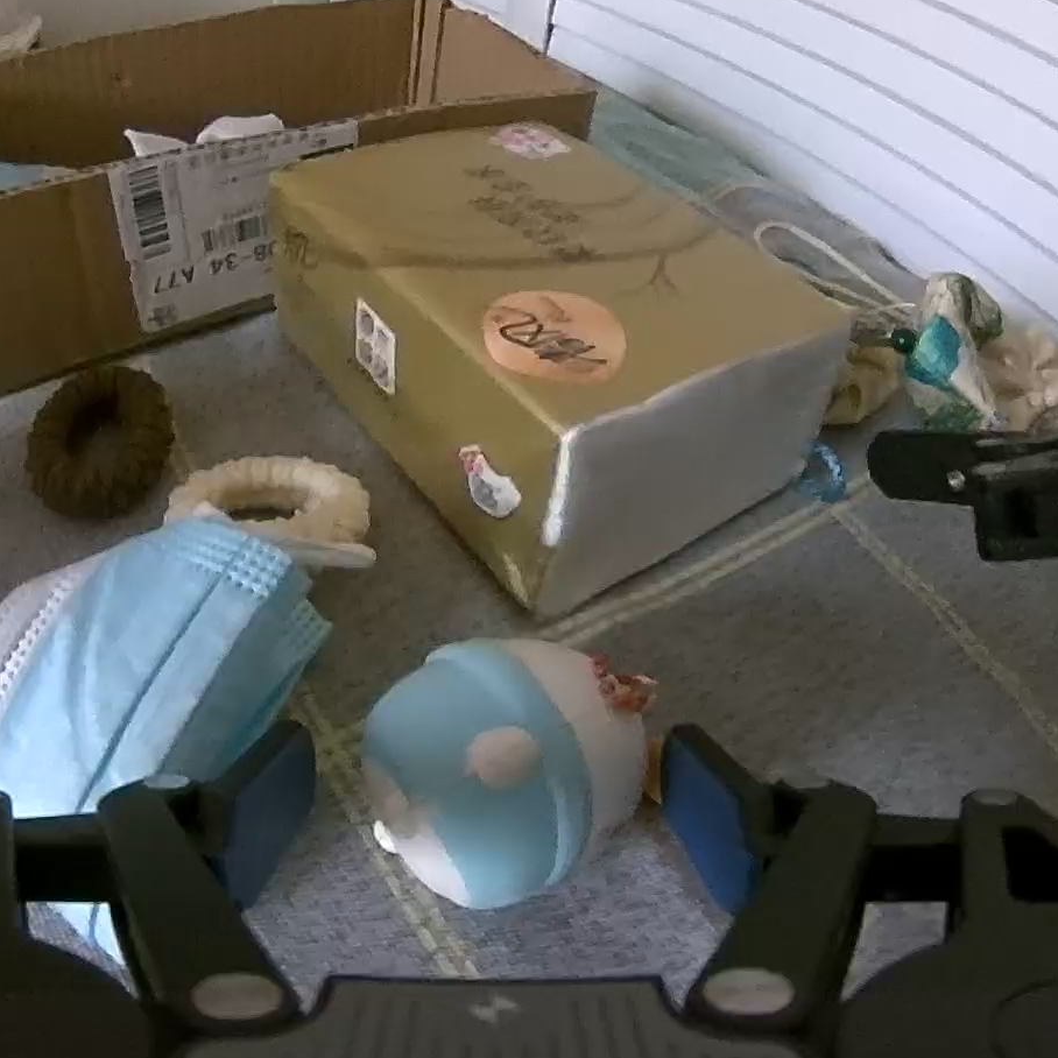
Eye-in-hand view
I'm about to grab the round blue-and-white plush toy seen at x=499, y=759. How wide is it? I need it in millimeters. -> Close to 46 millimeters.
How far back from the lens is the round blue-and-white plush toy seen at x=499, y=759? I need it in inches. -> 5.1 inches, roughly.
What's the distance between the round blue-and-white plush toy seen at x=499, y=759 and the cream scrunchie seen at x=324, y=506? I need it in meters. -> approx 0.089 meters
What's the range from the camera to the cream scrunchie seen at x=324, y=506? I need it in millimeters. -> The cream scrunchie seen at x=324, y=506 sits about 198 millimeters away.
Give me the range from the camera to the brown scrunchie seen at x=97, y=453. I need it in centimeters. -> Maybe 21.2 centimeters.
